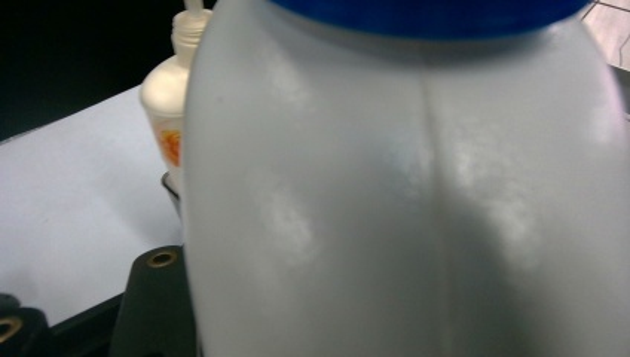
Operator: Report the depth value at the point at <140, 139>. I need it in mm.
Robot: I'd estimate 429 mm.
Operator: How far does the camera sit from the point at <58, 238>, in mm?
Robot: Depth: 327 mm.
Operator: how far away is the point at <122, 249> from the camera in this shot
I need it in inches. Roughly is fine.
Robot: About 13 in from the camera.
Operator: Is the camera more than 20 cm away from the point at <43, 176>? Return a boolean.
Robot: True
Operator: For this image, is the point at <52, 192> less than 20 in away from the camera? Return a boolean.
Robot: True
